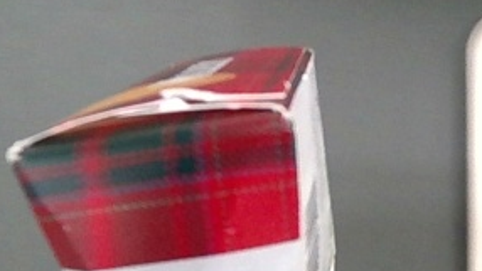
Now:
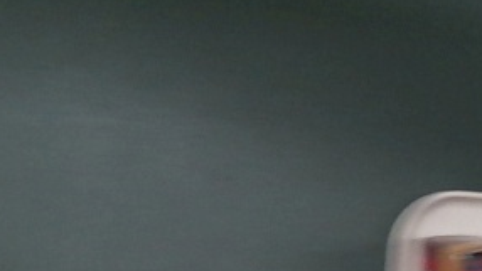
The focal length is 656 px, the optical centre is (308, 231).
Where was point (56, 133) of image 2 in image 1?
[236, 4]
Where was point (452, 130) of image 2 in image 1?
out of view
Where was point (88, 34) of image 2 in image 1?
out of view
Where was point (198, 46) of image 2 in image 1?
out of view
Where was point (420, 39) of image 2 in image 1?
out of view
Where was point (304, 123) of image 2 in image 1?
out of view
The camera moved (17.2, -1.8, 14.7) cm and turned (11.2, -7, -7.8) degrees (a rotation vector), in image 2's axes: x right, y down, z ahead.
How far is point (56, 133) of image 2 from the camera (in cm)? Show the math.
In image 1: (236, 4)
Lens distortion: small
With the camera's turn undone = (236, 4) rotated by (-11.2, 7, 7.8) degrees = (339, 139)
Disparity in x = 339 - 56 = 283 px
Pixels from centre = 339 - 308 = 31 px
Depth = (focal length × move right - pixels from centre × move ahead) / disparity = (656 × 17.2 - 31 × 14.7) / 283 = (11283.2 - 455.7) / 283 = 10827.5 / 283 = 38.3 cm
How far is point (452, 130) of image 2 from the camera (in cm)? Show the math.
In image 1: out of view, so can't triangulate
Estimated depth ≈ 37.8 cm
